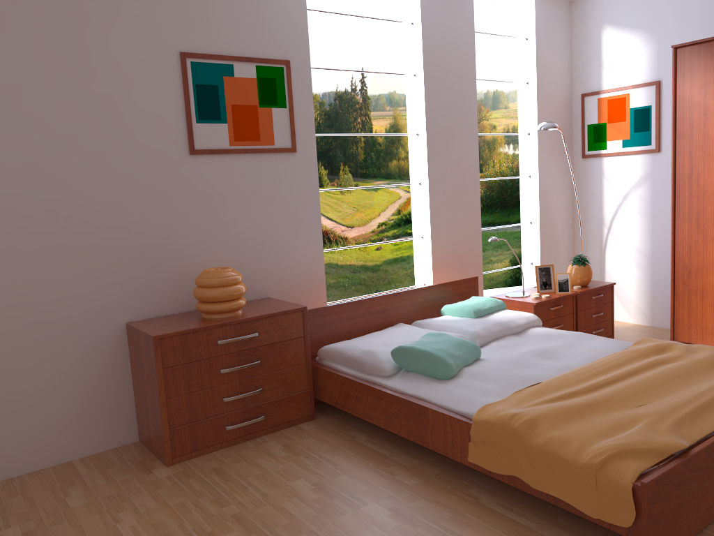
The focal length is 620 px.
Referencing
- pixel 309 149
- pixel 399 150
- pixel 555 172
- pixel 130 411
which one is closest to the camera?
pixel 130 411

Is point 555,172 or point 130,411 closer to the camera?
point 130,411

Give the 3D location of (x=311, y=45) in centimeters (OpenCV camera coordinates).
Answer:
(-44, -215, 596)

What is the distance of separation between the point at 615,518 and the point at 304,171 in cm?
245

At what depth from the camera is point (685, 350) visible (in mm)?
2989

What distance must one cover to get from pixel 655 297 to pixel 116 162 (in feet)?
13.0

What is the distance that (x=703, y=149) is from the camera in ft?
12.8

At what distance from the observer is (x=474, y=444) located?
2424mm

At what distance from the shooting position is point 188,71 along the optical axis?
3.19 m

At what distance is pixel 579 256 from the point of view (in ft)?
14.3

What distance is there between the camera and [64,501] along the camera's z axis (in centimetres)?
258

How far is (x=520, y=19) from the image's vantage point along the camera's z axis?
4875mm

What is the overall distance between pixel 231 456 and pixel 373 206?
3.90 meters

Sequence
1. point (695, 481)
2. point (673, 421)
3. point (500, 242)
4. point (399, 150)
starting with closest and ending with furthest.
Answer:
point (695, 481)
point (673, 421)
point (399, 150)
point (500, 242)

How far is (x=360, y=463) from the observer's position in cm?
276

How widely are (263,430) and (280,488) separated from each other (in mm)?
590

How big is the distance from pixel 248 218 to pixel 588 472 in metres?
2.20

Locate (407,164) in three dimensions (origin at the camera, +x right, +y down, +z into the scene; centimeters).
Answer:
(53, -109, 653)

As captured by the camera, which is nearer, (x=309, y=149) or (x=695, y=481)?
(x=695, y=481)

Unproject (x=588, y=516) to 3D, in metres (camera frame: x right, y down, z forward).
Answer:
(0.76, 0.82, 2.04)

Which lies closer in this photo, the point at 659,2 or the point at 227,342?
the point at 227,342

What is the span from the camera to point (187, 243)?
10.7 ft

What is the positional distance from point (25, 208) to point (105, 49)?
0.84 m
